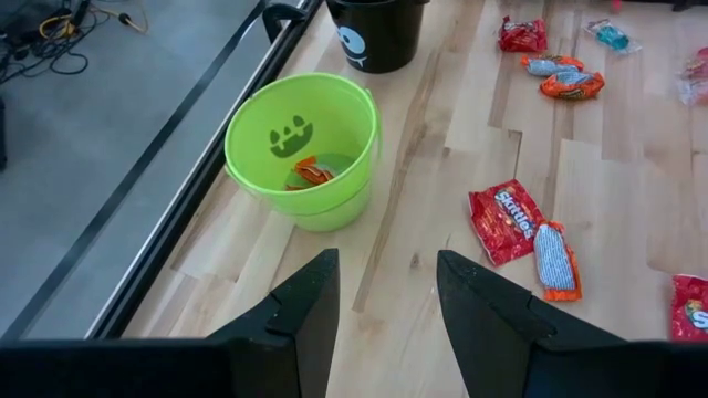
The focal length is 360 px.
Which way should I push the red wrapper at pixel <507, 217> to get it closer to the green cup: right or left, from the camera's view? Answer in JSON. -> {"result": "left"}
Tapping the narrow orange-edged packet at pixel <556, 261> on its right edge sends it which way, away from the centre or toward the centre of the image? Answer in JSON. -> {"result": "toward the centre"}
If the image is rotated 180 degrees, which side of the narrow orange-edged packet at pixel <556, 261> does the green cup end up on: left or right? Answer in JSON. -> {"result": "right"}
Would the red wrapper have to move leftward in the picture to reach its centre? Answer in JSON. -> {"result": "yes"}
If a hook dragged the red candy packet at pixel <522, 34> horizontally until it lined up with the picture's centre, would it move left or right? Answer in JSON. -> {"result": "left"}
